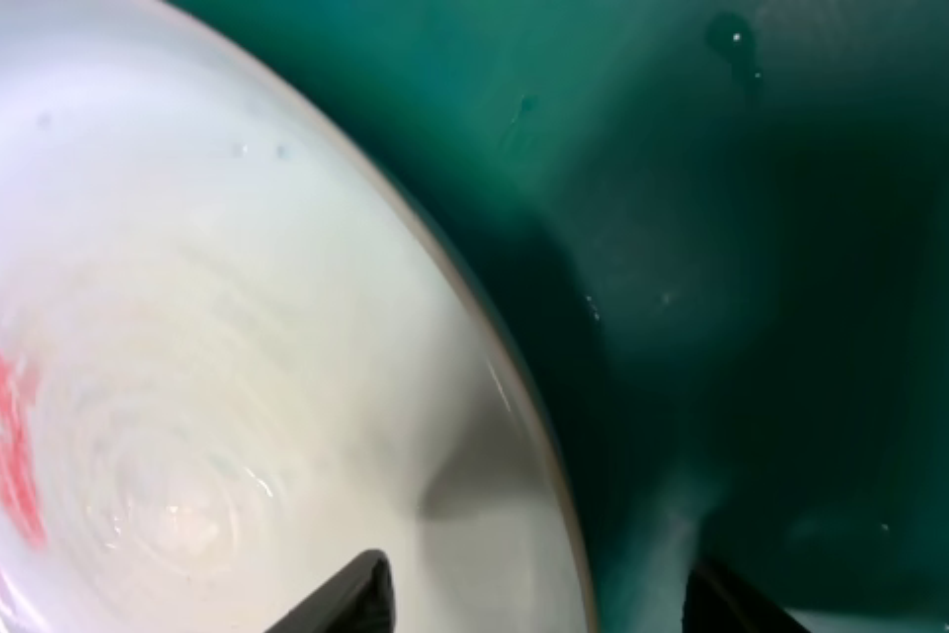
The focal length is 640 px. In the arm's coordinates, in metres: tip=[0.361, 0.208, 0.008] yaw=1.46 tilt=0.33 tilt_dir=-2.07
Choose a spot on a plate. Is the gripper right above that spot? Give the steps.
Plate: at (206, 357)
Where the gripper would land: (551, 555)
Gap right in the image ≈ -0.065 m
Gap up in the image ≈ 0.027 m
Image right, in the arm's axes = (cos(yaw), sin(yaw)) = (cos(1.46), sin(1.46)) = (0.111, 0.994)
Image up, in the arm's axes = (-sin(yaw), cos(yaw)) = (-0.994, 0.111)
Move = gap right · image right + gap up · image up = -0.065 · (0.111, 0.994) + 0.027 · (-0.994, 0.111) = (-0.034, -0.062) m
Goal = tip + move = (0.361, 0.208) + (-0.034, -0.062) = (0.327, 0.146) m
Distance to move = √((-0.034)² + (-0.062)²) = 0.071 m
Lined up (within 0.02 m)? 0.071 ≥ 0.02, so no
